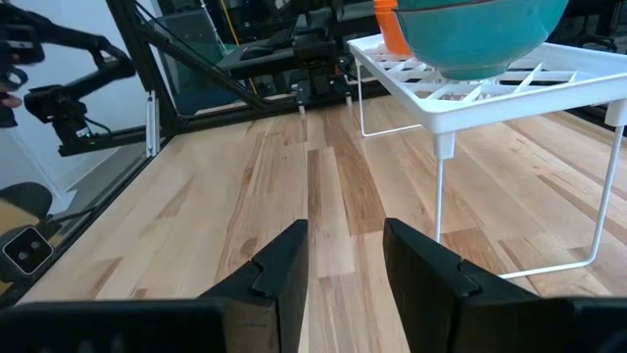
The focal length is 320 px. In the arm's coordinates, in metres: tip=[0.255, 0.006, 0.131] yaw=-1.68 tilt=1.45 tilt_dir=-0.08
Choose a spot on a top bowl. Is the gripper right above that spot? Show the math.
Top bowl: pixel (468, 39)
Spot straight below the gripper: below the picture
Offset right in the picture ≈ 0.093 m
Offset up in the picture ≈ 0.130 m
Picture right, in the arm's axes = (cos(yaw), sin(yaw)) = (cos(-1.68), sin(-1.68)) = (-0.109, -0.994)
Picture up, in the arm's axes = (-sin(yaw), cos(yaw)) = (0.994, -0.109)
Move = offset right · picture right + offset up · picture up = 0.093 · (-0.109, -0.994) + 0.130 · (0.994, -0.109) = (0.119, -0.107) m
New position = tip + move = (0.255, 0.006) + (0.119, -0.107) = (0.374, -0.101) m
Length of the move = √(0.119² + (-0.107)²) = 0.160 m
Lined up (within 0.02 m)? 0.160 ≥ 0.02, so no
